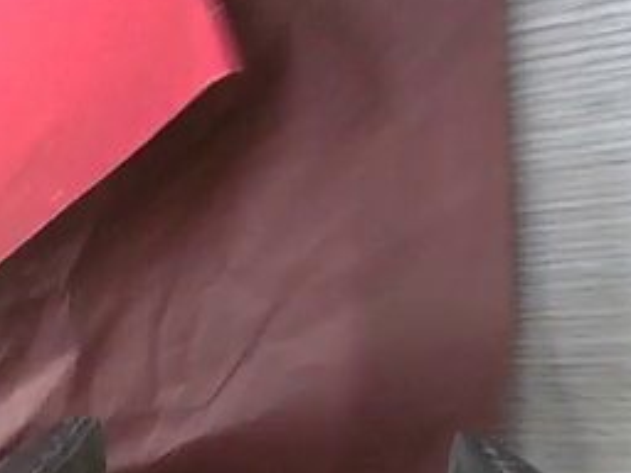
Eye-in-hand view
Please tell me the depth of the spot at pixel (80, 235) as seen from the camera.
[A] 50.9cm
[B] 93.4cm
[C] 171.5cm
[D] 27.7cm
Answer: [D] 27.7cm
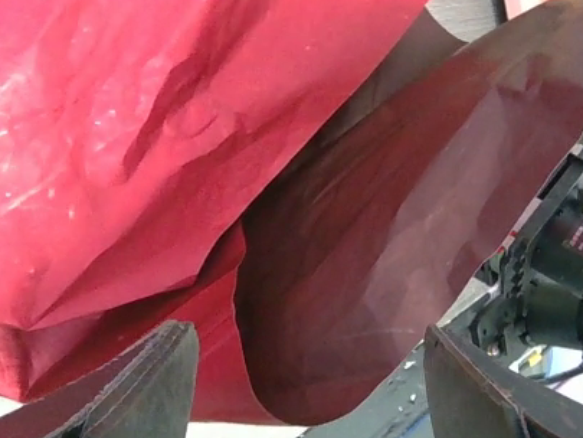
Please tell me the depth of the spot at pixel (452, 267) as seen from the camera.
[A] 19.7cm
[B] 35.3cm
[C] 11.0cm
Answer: [A] 19.7cm
